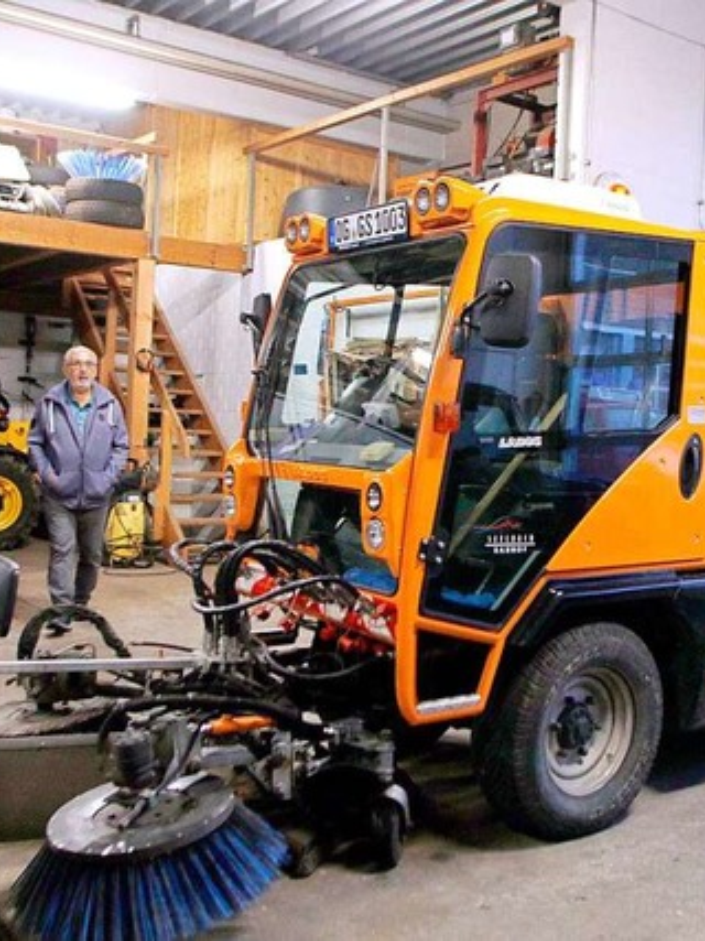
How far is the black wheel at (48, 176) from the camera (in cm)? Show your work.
Endpoints: (29, 175), (68, 175)
Physical size ≈ 35.1 cm
Size in pixels = 68 - 29 = 39 px
Focal length ≈ 1040 px
Distance from the camera = focal length × physical size / size in pixels = 1040 × 35.1 / 39 = 936.0 cm
